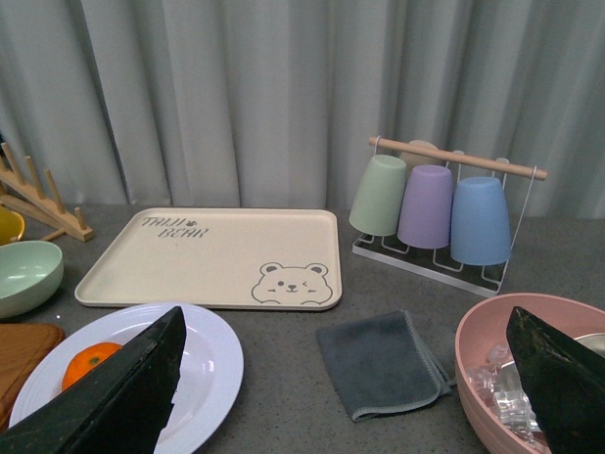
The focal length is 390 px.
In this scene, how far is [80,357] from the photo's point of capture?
0.389 meters

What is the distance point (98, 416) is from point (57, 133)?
0.826 meters

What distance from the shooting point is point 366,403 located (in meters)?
0.401

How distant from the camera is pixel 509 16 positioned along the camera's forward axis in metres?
0.625

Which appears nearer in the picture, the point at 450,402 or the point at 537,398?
the point at 537,398

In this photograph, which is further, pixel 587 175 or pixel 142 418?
pixel 587 175

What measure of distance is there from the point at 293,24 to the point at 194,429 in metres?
0.579

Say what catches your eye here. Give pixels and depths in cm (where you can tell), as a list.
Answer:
- pink basin (470, 376)
- grey cloth (380, 361): 45.2 cm
- whole cup stand (404, 254): 64.4 cm

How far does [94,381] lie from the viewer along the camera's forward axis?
7.2cm

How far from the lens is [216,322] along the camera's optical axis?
47.7 centimetres

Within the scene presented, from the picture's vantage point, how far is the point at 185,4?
61.1cm

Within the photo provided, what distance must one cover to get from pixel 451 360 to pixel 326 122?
1.519 ft

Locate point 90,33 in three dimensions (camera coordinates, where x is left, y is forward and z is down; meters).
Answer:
(0.347, 0.638, -0.317)

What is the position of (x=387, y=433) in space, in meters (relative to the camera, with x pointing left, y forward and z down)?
(-0.084, 0.382, 0.205)

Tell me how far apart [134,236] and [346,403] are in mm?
494

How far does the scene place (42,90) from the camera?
695mm

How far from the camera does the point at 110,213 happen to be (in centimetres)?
78.5

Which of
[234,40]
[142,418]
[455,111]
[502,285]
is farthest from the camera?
[455,111]
